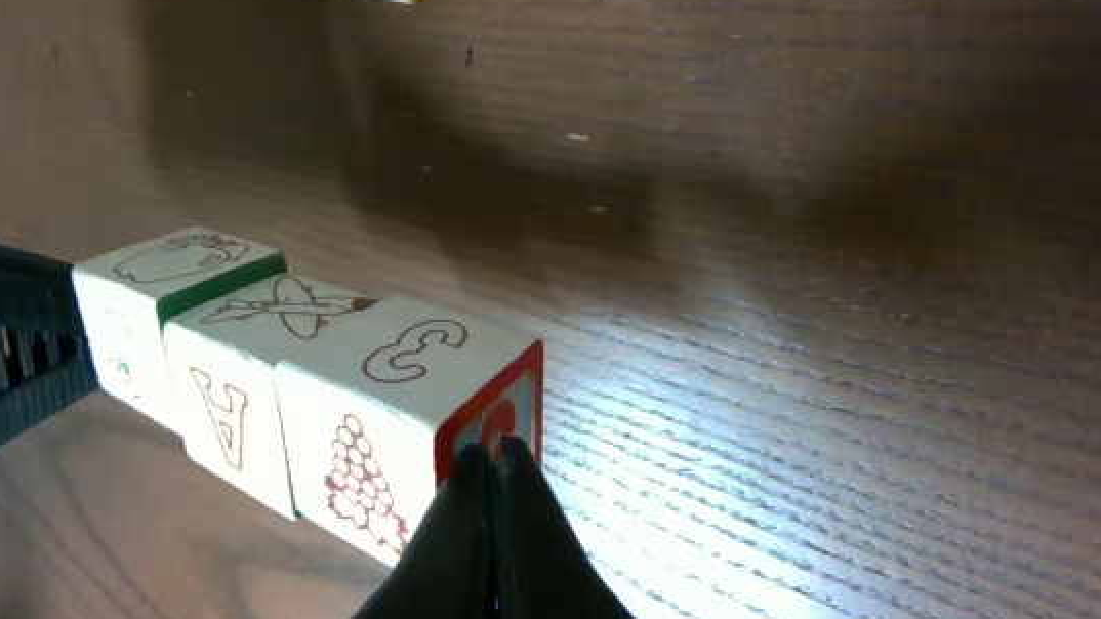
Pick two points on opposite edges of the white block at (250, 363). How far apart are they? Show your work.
Actual size ≈ 3.7 cm
Opposite edges: (211, 470), (284, 274)
Size in pixels = √((284 - 211)² + (470 - 274)²) = 209 px
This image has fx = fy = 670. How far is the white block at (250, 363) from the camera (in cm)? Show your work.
Depth = focal length · actual size / size in pixels = 670 · 3.7 / 209 = 11.9 cm
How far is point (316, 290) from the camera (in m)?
0.124
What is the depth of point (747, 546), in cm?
14.3
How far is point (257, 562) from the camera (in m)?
0.222
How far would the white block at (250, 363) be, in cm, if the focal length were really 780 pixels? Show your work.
Depth = focal length · actual size / size in pixels = 780 · 3.7 / 209 = 13.8 cm
